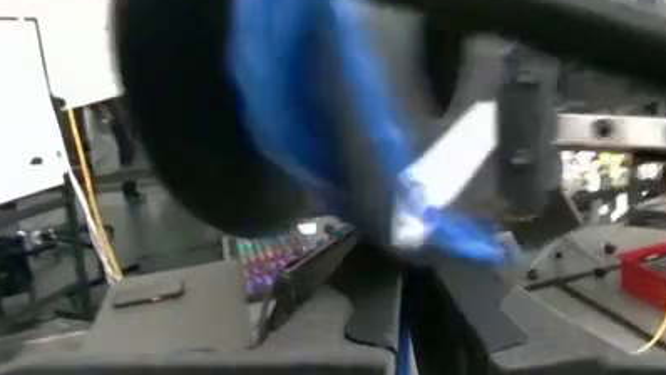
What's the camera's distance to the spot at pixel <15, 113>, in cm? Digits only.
271
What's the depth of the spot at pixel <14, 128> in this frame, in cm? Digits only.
271
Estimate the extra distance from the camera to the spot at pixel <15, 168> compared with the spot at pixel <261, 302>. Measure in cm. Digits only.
162
